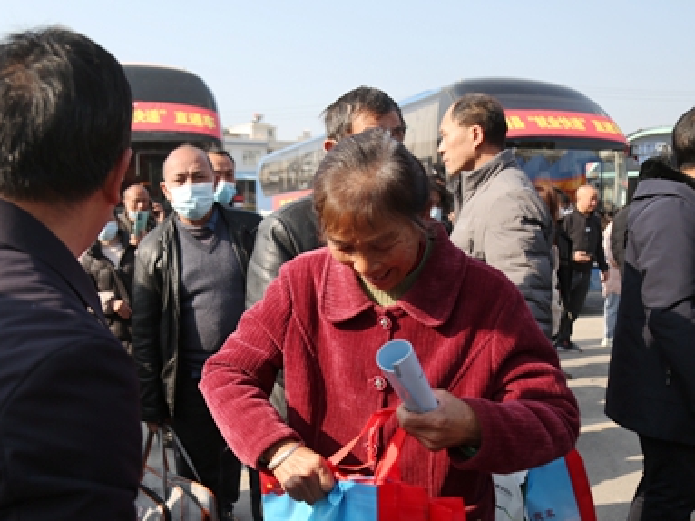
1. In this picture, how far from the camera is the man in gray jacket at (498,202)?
Its depth is about 11.4 feet.
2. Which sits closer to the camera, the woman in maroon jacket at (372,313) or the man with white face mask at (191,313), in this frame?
The woman in maroon jacket is the nearer one.
